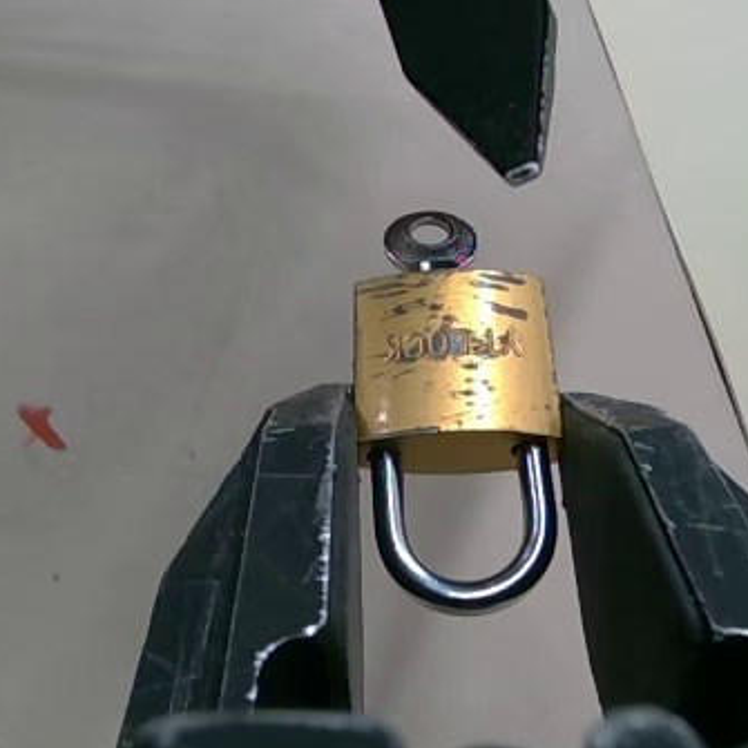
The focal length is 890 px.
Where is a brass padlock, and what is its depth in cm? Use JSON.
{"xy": [452, 360], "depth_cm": 10.0}
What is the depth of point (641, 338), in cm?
30.2
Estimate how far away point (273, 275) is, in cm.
26.5
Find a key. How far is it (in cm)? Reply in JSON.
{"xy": [425, 242], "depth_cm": 11.9}
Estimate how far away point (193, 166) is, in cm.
28.0
